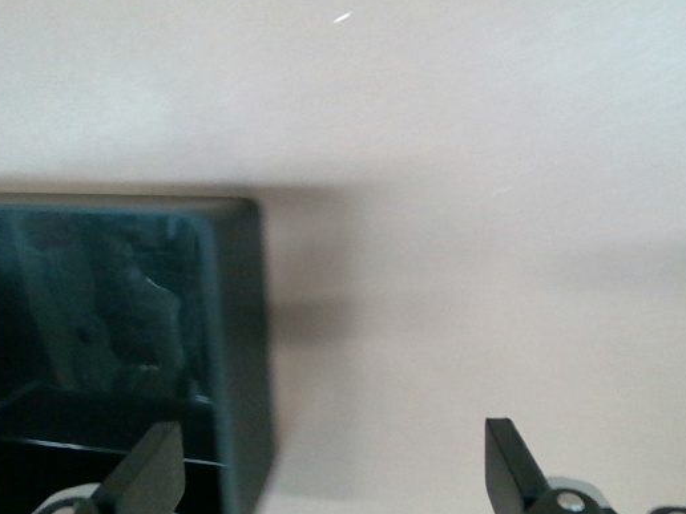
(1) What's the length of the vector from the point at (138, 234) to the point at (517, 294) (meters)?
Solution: 0.279m
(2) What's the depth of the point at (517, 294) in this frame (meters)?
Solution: 0.349m
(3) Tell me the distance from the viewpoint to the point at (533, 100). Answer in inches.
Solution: 12.4in
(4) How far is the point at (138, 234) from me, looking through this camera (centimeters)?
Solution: 39.1cm
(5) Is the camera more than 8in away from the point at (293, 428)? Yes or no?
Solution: Yes
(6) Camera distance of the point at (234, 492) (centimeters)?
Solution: 30.2cm
